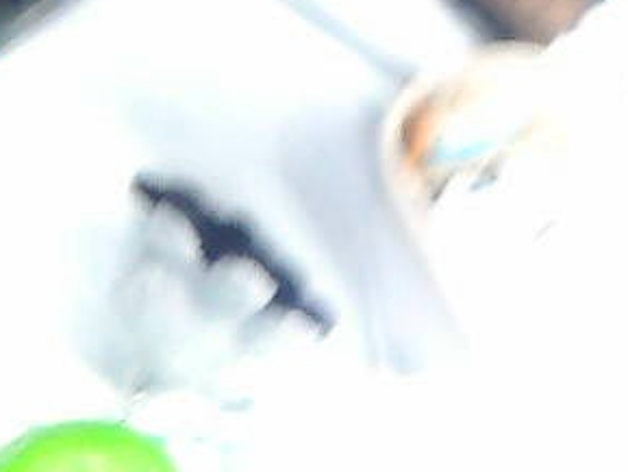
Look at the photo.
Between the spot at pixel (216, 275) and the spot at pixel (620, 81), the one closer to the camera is the spot at pixel (216, 275).
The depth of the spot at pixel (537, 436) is 0.41 metres.
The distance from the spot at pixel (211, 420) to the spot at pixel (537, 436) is 0.13 metres.
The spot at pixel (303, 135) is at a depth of 0.44 metres.
